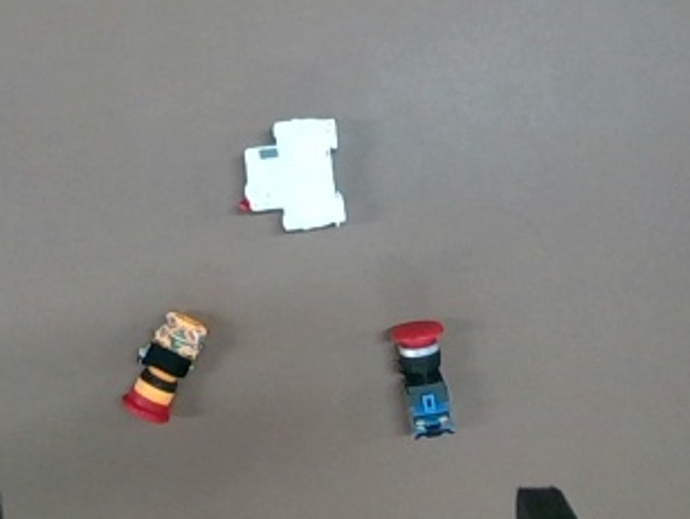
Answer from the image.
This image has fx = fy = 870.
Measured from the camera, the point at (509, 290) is 655 mm away.
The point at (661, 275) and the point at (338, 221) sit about 246 mm from each other.
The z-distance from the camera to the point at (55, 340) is 657 mm.
